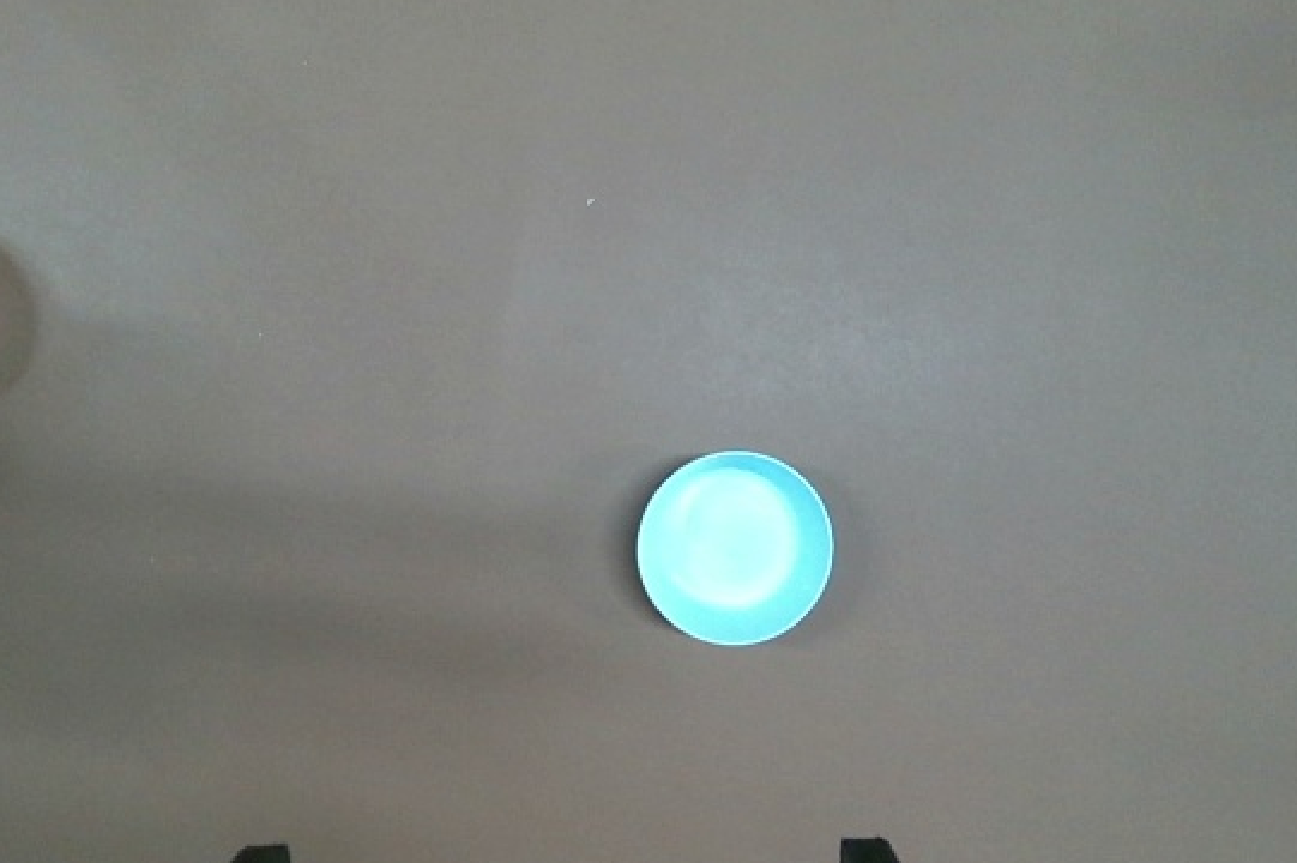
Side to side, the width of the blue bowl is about 12.2 centimeters.
